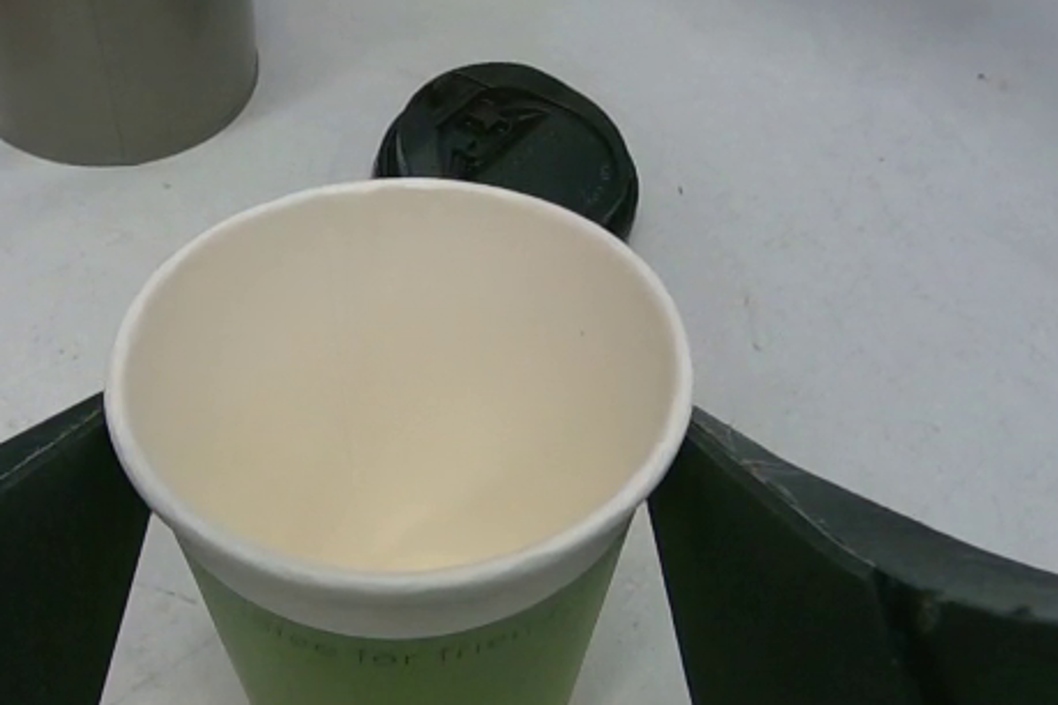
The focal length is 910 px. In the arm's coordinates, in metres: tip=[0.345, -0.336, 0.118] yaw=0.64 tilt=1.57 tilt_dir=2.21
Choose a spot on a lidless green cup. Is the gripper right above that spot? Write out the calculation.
Lidless green cup: at (399, 397)
Where the gripper would land: (379, 522)
Gap right in the picture: about 0.002 m
Gap up in the picture: about 0.017 m
Picture right, in the arm's axes = (cos(yaw), sin(yaw)) = (cos(0.64), sin(0.64)) = (0.802, 0.597)
Picture up, in the arm's axes = (-sin(yaw), cos(yaw)) = (-0.597, 0.802)
Move = gap right * picture right + gap up * picture up = 0.002 * (0.802, 0.597) + 0.017 * (-0.597, 0.802) = (-0.009, 0.015) m
New position = tip + move = (0.345, -0.336) + (-0.009, 0.015) = (0.336, -0.321) m
Length of the move = sqrt((-0.009)^2 + 0.015^2) = 0.017 m
Lined up (within 0.02 m)? 0.017 < 0.02, so yes
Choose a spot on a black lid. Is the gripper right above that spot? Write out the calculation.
Black lid: at (487, 123)
Where the gripper would land: (379, 522)
Gap right in the picture: about 0.029 m
Gap up in the picture: about 0.160 m
Picture right, in the arm's axes = (cos(yaw), sin(yaw)) = (cos(0.64), sin(0.64)) = (0.802, 0.597)
Picture up, in the arm's axes = (-sin(yaw), cos(yaw)) = (-0.597, 0.802)
Move = gap right * picture right + gap up * picture up = 0.029 * (0.802, 0.597) + 0.160 * (-0.597, 0.802) = (-0.072, 0.146) m
New position = tip + move = (0.345, -0.336) + (-0.072, 0.146) = (0.273, -0.190) m
Length of the move = sqrt((-0.072)^2 + 0.146^2) = 0.163 m
Lined up (within 0.02 m)? 0.163 >= 0.02, so no
